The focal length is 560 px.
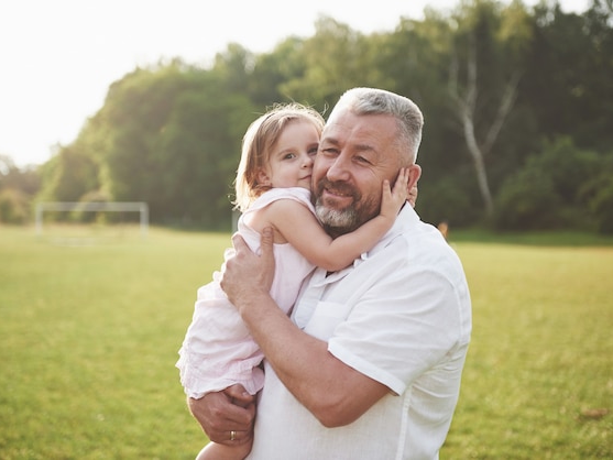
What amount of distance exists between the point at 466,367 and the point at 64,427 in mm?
4918

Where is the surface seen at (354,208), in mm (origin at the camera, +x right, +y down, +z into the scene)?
(206, -92, 2399)

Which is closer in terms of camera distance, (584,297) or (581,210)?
(584,297)

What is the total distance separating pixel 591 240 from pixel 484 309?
21027mm

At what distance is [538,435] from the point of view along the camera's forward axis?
5.37m

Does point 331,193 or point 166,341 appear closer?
point 331,193

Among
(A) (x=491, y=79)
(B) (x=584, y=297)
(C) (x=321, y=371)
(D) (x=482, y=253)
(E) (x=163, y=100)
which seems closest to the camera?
(C) (x=321, y=371)

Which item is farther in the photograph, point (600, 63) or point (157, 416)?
point (600, 63)

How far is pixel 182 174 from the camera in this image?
181 ft

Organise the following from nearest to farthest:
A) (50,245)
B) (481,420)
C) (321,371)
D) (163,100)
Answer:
1. (321,371)
2. (481,420)
3. (50,245)
4. (163,100)

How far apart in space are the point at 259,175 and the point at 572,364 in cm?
638

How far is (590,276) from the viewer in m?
15.9

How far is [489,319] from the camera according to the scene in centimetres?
1037

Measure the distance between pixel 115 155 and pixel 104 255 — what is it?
37017 millimetres

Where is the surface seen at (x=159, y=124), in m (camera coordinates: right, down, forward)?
(-15.60, -11.12, 59.21)

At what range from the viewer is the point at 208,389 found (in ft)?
7.67

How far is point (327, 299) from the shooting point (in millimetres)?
2148

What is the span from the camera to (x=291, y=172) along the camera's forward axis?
114 inches

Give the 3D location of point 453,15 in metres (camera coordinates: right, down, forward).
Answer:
(9.58, -13.91, 36.63)

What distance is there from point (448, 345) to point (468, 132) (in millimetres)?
38920

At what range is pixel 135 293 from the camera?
13.3 metres

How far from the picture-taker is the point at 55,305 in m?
11.7

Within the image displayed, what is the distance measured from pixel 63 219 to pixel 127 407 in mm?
54709
